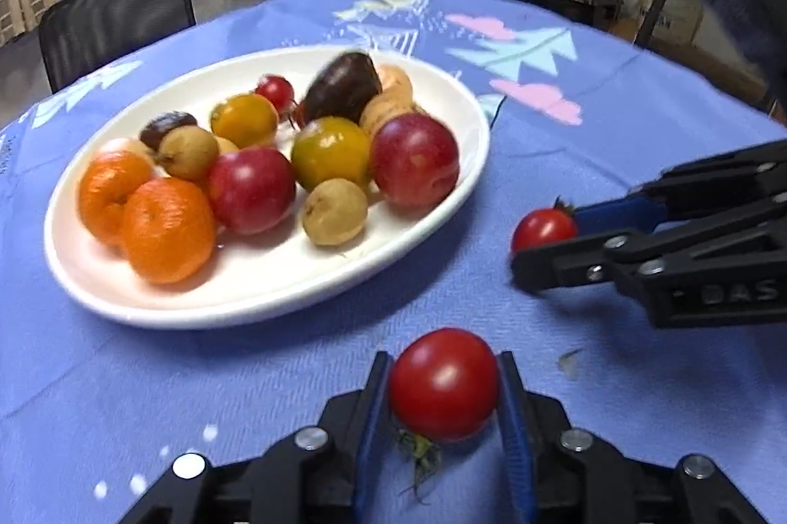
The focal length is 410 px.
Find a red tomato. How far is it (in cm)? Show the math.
Pixel: (443, 380)
Opposite edges: (397, 360), (494, 408)
Apparent size = √((494 − 397)² + (408 − 360)²) = 108 px
Physical size ≈ 2.8 cm
Depth = focal length × physical size / apparent size = 410 × 2.8 / 108 = 10.6 cm
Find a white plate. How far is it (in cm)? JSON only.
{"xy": [254, 280], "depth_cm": 15.6}
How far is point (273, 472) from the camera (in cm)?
6.3
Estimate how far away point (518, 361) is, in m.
0.148
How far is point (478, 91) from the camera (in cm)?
29.8
